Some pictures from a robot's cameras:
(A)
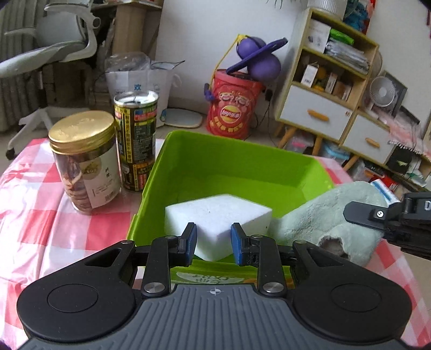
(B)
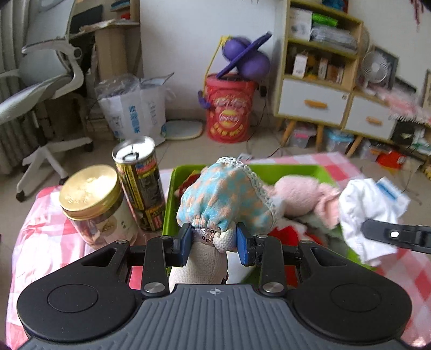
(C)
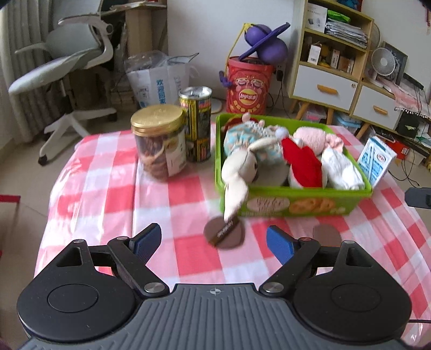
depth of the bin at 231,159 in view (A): 31.3 cm
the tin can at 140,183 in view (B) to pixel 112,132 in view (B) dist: 101.9 cm
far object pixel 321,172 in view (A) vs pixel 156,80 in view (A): Pixel 156,80 in view (A)
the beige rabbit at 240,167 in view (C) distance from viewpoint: 22.5 cm
